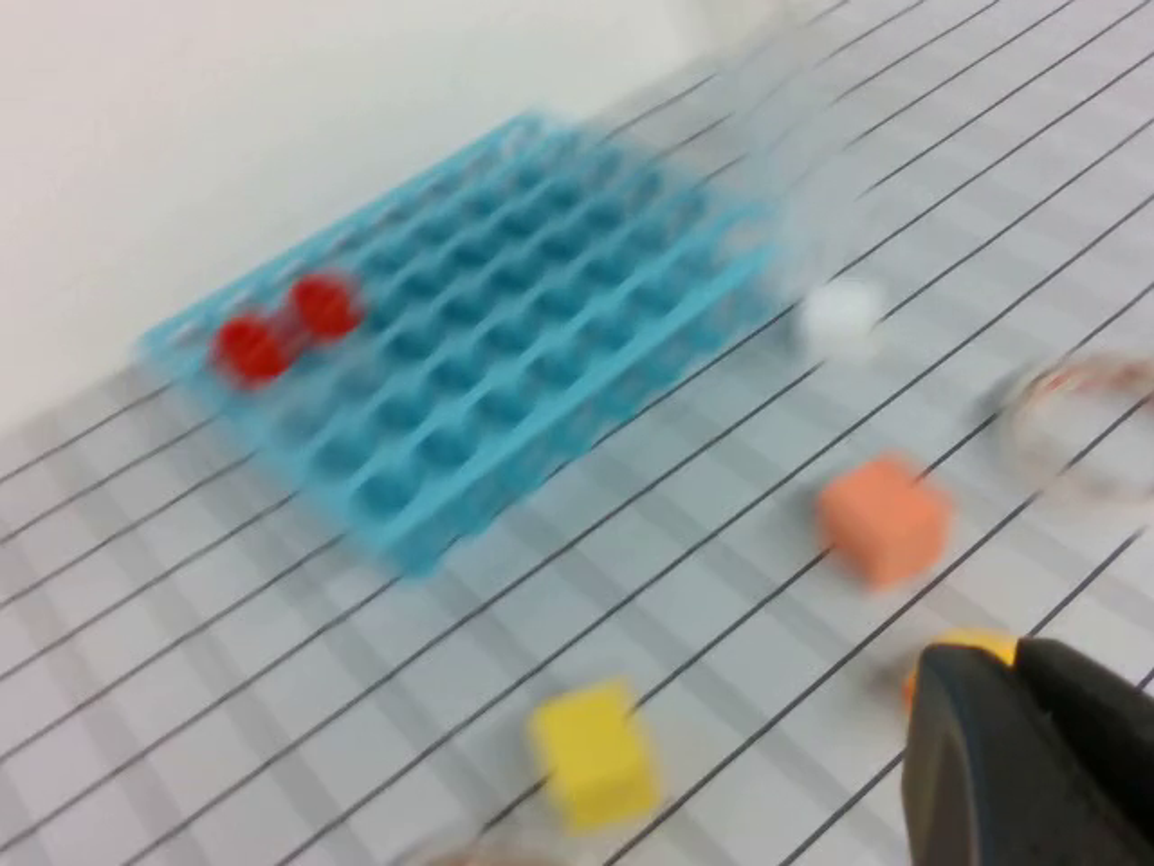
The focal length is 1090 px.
Operator: Please work out how wide the yellow cube seen at <590, 747> is. Give it in cm.
Robot: Maybe 3.6 centimetres.
Operator: Along the viewing direction, how far away is the yellow cube seen at <590, 747>? Give it in cm.
Robot: The yellow cube seen at <590, 747> sits about 37.4 centimetres away.
